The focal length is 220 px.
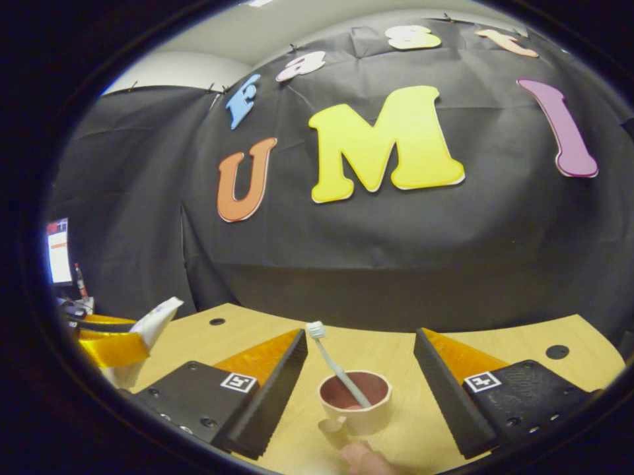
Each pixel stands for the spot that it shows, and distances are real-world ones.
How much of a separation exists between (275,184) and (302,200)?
125 millimetres

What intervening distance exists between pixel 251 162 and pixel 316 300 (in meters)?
0.546

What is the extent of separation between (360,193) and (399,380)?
42.3 centimetres

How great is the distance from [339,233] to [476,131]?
40.0 centimetres

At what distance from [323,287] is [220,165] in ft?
2.324

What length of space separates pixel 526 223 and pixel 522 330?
25.6 centimetres

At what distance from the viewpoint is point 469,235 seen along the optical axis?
31.0 cm

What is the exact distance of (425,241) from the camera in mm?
360

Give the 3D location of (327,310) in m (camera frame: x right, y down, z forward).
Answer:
(0.020, 0.206, 0.501)

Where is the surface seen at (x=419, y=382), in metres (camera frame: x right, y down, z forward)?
(0.143, 0.256, 0.223)

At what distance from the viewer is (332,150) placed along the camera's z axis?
1.603 feet

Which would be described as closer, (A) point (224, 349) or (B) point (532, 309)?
(B) point (532, 309)

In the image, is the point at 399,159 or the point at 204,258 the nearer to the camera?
the point at 399,159

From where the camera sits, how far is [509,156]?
9.68 inches

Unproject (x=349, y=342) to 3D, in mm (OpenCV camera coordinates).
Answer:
(60, 260, 405)

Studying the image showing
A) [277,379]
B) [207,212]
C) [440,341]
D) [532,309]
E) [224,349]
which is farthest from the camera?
[207,212]

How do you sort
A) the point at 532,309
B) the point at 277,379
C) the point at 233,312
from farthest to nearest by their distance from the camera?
the point at 233,312 → the point at 532,309 → the point at 277,379

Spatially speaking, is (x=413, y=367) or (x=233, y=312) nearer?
(x=413, y=367)

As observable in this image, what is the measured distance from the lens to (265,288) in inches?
24.19

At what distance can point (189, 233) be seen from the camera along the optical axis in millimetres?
857

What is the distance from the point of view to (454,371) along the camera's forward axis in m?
0.066

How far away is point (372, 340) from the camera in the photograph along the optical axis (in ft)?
1.313

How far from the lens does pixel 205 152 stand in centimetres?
84.8
